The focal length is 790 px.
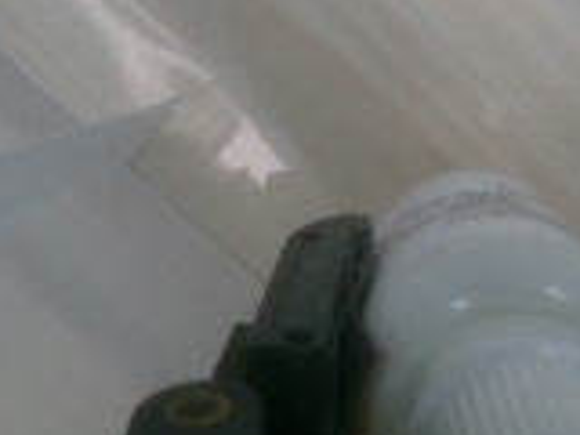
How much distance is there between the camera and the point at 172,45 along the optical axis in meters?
0.15

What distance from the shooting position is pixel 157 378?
0.17 metres

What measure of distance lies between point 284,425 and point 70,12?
9.9 centimetres

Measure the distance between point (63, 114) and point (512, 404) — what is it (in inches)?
4.45

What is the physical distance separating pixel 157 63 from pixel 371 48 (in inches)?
1.54

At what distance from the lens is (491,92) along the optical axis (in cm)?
14.1

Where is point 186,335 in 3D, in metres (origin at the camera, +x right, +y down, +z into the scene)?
(-0.020, 0.024, 0.163)

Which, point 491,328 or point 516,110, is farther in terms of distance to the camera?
point 516,110

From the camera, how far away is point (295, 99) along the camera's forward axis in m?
0.15

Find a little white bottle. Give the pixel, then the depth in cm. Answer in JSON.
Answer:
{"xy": [505, 349], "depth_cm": 6.9}

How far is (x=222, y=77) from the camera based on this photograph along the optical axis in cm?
14.7

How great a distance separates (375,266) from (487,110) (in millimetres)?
62

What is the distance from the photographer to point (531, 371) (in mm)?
66

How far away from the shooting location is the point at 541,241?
80 mm

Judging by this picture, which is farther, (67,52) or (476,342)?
(67,52)

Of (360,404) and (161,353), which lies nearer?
(360,404)

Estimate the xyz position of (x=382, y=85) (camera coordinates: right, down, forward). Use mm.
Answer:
(17, -24, 143)

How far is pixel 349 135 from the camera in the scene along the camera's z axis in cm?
14.7
